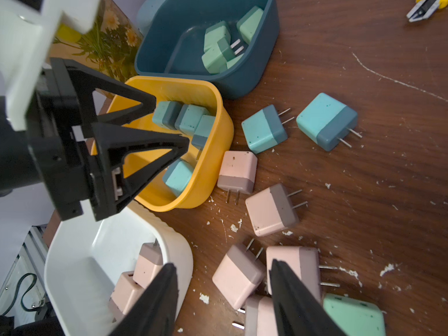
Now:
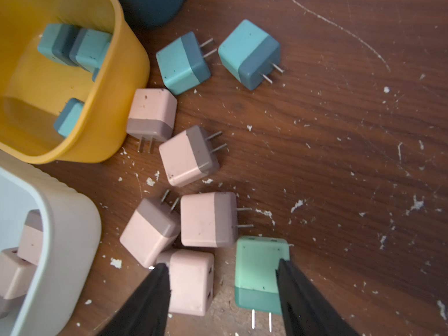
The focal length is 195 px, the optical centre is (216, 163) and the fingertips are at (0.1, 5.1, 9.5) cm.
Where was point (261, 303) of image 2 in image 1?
out of view
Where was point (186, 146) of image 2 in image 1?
[270, 202]
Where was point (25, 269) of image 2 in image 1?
[137, 291]
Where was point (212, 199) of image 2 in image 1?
[297, 253]
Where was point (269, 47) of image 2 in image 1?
[347, 117]
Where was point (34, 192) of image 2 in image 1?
[154, 230]
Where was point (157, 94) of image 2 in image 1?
[243, 155]
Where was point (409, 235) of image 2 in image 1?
out of view
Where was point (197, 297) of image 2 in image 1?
out of view
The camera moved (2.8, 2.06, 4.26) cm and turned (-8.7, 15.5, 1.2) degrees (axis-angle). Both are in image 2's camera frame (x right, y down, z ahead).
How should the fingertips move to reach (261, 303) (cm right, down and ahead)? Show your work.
In image 1: out of view, so can't triangulate
Depth by eye: about 14.7 cm
Right of the camera: about 3.4 cm
Down from the camera: about 9.9 cm
Offset = (right, down, depth) - fingertips = (3.4, 9.9, 14.7) - (0.1, 5.1, 9.5) = (3.3, 4.8, 5.2) cm
Is that point where the fingertips would close? no
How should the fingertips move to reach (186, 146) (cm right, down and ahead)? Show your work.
In image 1: (270, 202)
Lens distortion: small
Corrected for the turn = (270, 202) rotated by (8.7, -15.5, -1.2) degrees = (216, 170)
Shift in x = 216 - 186 = 30 px
Pixels from centre = 216 - 216 = 0 px
Depth = (focal length * move right - pixels from centre * move ahead) / shift = (195 * 2.8 - 0 * 4.26) / 30 = (546 - 0) / 30 = 546 / 30 = 18.2 cm
Right of the camera = (x - centre x) * depth / focal length = (186 - 216) * 18.2 / 195 = -2.8 cm
Down from the camera = (y - centre y) * depth / focal length = (146 - 163) * 18.2 / 195 = -1.6 cm
Offset = (right, down, depth) - fingertips = (-2.8, -1.6, 18.2) - (0.1, 5.1, 9.5) = (-2.9, -6.7, 8.7) cm
Is that point where the fingertips would close? no
